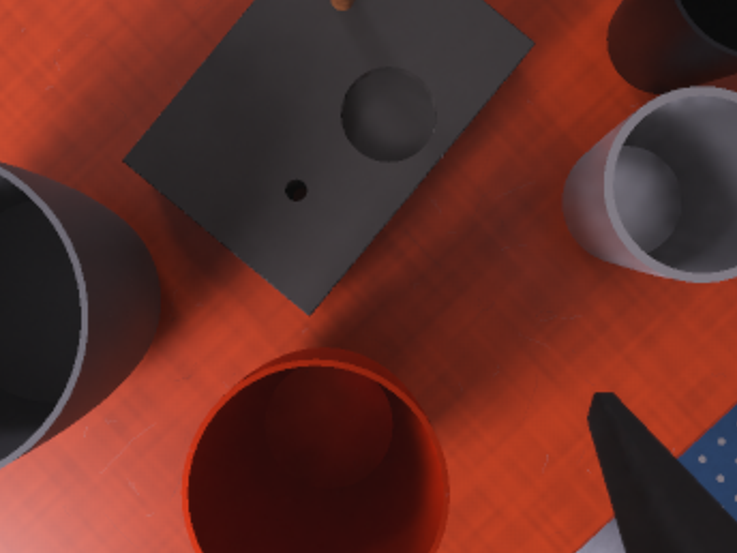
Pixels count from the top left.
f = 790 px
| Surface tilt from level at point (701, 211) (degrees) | 85 |
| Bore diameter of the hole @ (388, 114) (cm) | 3.2 |
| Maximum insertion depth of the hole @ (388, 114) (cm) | 0.7 |
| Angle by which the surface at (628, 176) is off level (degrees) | 0 |
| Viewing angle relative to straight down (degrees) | 1 |
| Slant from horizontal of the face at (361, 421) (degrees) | 0 |
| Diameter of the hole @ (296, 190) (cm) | 0.7 |
